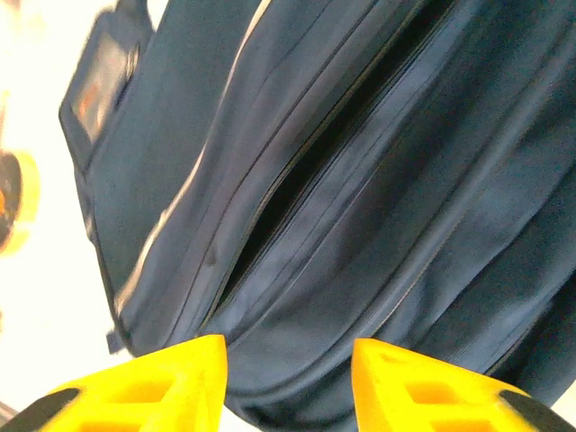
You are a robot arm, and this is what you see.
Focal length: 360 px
Operator: What's the extra depth of point (29,54) beyond point (66,240)? (in inches) No need to be exact.
Robot: Looks like 5 inches.
Operator: Out of point (21,90) and point (47,34), which is closer in?
Robot: Point (21,90) is closer.
Operator: I'd like the distance from the camera to point (377,400). (in inches) No need to be exact.
Robot: Depth: 3 inches.
Operator: Report the depth value at point (9,168). (in inches) No need to be exact.
Robot: It's about 20 inches away.
